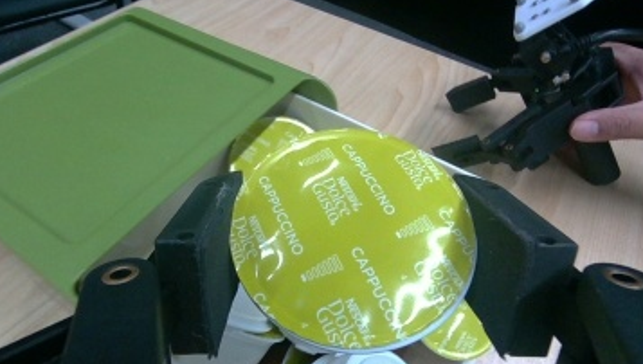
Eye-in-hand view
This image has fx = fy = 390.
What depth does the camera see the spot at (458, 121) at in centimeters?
38.2 cm
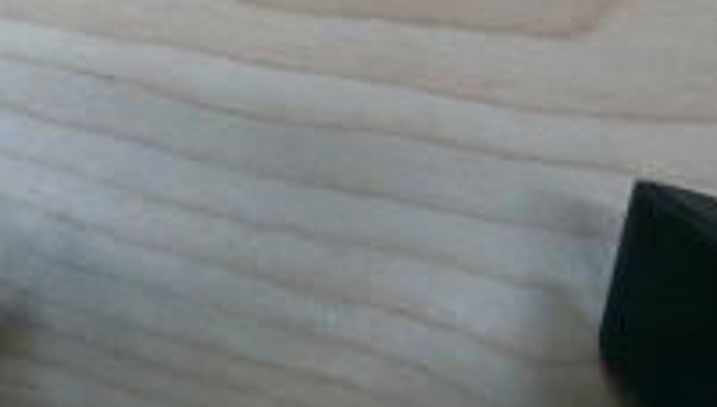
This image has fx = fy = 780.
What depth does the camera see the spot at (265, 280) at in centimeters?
10.4 cm
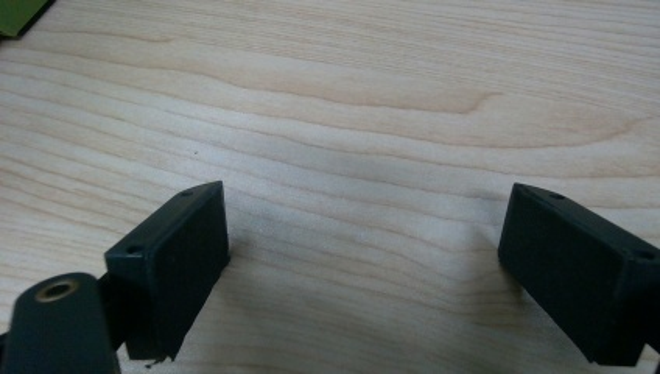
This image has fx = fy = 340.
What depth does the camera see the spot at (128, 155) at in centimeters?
11.7 cm
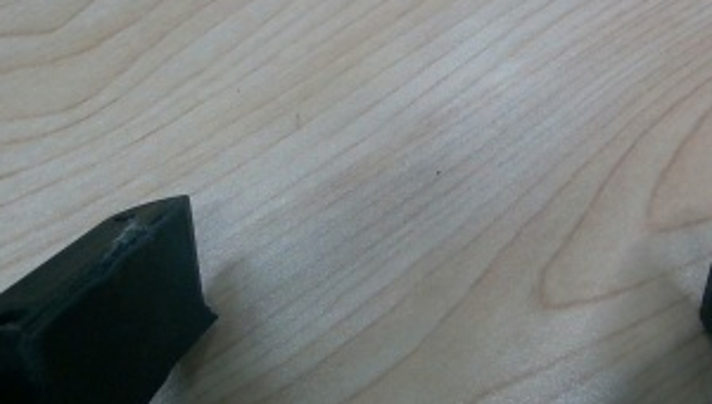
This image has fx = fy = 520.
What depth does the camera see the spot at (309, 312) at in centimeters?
9.7 cm
